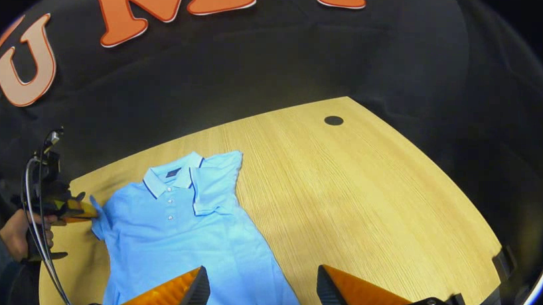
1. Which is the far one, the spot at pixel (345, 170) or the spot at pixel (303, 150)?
the spot at pixel (303, 150)
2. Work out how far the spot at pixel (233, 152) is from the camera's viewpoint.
497mm
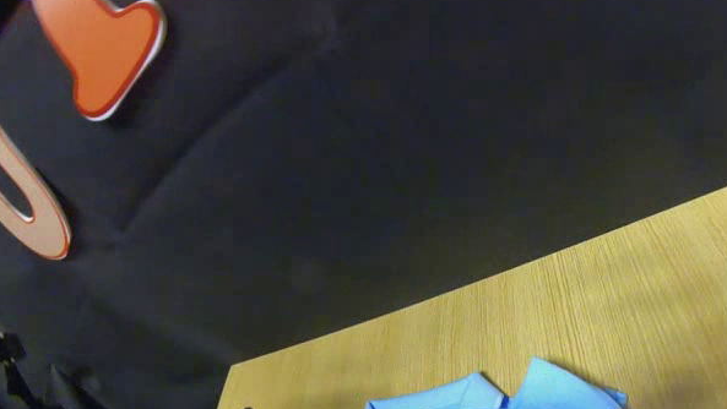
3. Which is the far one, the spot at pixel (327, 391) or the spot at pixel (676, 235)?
the spot at pixel (327, 391)
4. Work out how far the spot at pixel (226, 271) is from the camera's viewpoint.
417mm
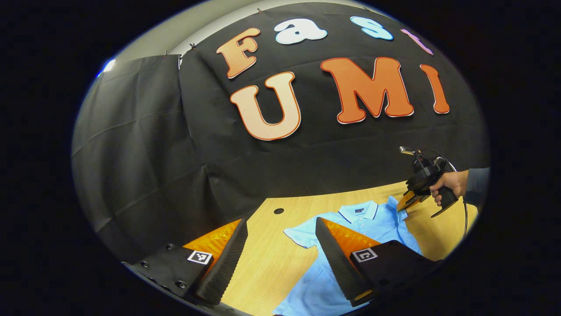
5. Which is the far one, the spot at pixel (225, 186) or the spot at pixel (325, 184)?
the spot at pixel (225, 186)
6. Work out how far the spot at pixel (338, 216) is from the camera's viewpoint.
504mm
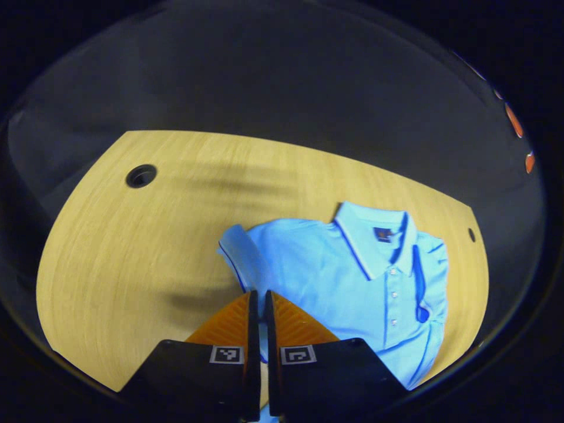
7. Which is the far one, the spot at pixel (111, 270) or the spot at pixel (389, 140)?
the spot at pixel (389, 140)
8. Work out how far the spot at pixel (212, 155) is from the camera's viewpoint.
272mm
